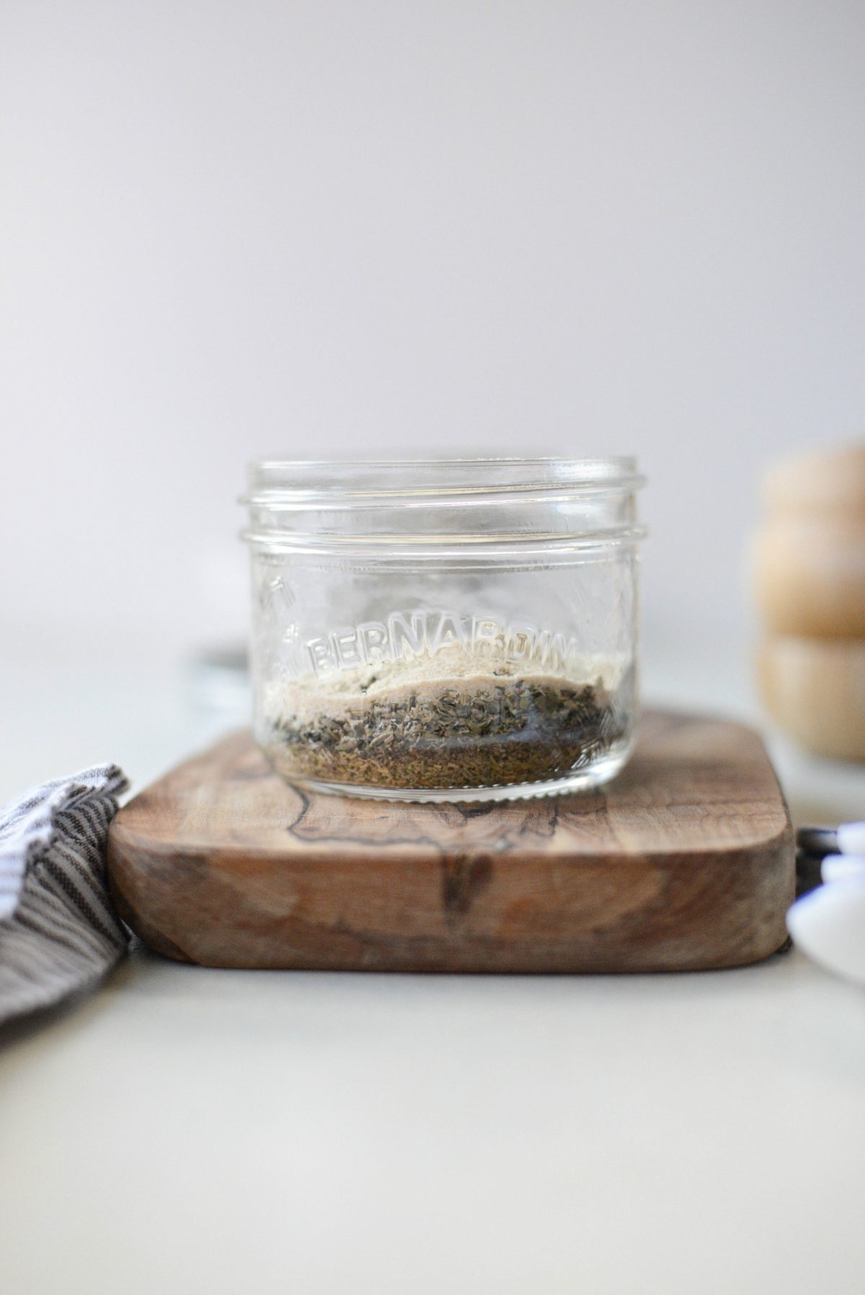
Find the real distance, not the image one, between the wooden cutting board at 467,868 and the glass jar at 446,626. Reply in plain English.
The glass jar at 446,626 lies at a distance from the wooden cutting board at 467,868 of about 6.6 cm.

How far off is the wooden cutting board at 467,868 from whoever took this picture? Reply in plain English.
Looking through the camera, the wooden cutting board at 467,868 is about 35.1 cm away.

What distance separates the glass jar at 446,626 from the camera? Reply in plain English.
The glass jar at 446,626 appears at a camera distance of 39.6 cm.

